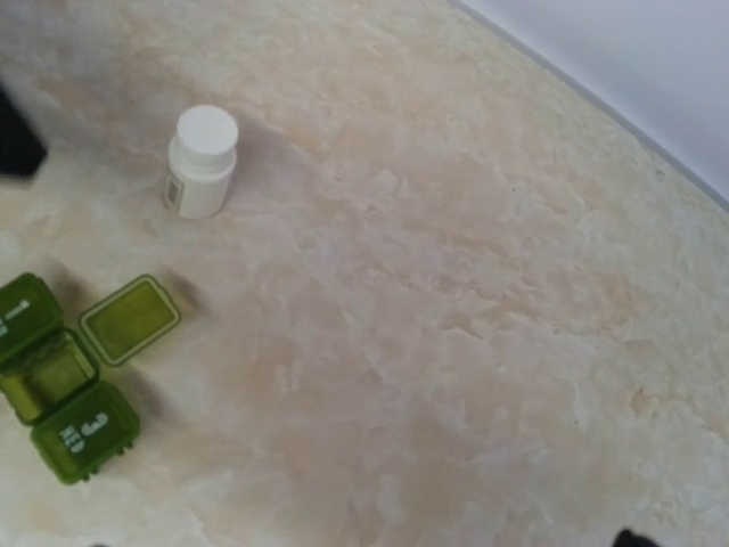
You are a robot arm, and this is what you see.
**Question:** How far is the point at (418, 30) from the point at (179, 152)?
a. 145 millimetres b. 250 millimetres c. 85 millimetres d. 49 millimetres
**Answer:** b

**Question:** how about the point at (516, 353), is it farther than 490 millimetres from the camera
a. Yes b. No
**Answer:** b

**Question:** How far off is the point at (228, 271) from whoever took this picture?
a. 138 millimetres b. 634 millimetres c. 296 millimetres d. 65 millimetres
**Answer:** c

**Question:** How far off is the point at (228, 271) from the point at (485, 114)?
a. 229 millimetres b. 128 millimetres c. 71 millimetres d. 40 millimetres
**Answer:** a

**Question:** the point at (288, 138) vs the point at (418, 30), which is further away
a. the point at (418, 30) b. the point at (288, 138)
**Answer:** a

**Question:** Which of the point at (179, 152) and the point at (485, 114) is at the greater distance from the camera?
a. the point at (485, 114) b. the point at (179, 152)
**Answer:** a

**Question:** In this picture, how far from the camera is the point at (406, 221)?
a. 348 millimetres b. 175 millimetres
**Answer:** a

